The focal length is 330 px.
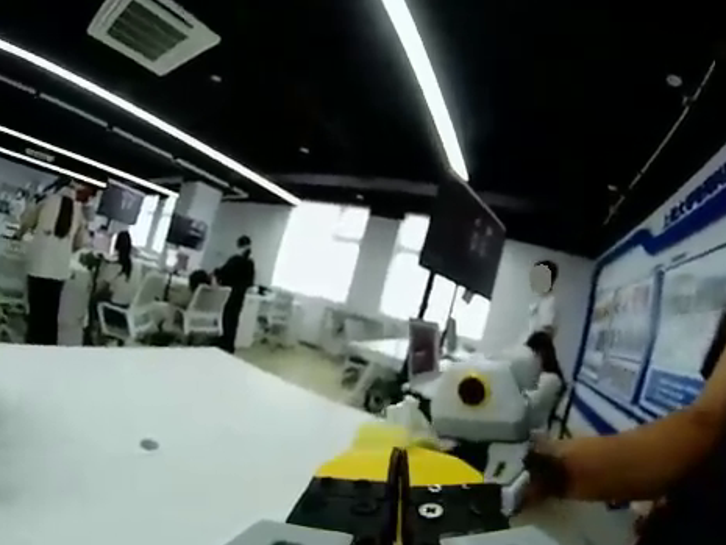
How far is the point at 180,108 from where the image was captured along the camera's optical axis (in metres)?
3.254

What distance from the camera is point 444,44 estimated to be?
181.4cm

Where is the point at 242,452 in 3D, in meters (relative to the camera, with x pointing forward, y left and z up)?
(0.595, 0.265, -0.372)

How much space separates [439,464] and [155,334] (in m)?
3.550

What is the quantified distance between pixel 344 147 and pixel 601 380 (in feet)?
12.857

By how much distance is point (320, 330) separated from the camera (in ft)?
16.634

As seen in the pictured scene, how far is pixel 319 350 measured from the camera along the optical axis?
16.434 feet

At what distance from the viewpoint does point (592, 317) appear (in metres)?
3.454

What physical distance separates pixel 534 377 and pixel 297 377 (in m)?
3.559

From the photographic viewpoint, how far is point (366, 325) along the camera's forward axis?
476.8cm

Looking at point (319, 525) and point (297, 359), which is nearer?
point (319, 525)

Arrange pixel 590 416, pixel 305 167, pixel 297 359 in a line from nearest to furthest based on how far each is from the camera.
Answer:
pixel 590 416 < pixel 297 359 < pixel 305 167

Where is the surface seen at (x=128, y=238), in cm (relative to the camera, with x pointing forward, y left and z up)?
(234.8, 205.7, 32.4)

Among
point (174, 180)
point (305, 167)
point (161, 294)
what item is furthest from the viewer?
point (174, 180)

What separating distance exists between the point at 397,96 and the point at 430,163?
1.288 m

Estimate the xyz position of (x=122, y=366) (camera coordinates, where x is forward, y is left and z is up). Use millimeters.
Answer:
(771, 733, -262)

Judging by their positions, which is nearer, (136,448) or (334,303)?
(136,448)

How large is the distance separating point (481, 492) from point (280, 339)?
497.4 centimetres

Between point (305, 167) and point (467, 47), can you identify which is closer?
point (467, 47)

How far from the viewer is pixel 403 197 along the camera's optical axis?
4.812 meters

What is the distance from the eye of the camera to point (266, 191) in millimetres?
5754

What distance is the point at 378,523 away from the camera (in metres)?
0.059

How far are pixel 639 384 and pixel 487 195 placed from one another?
288.5 cm
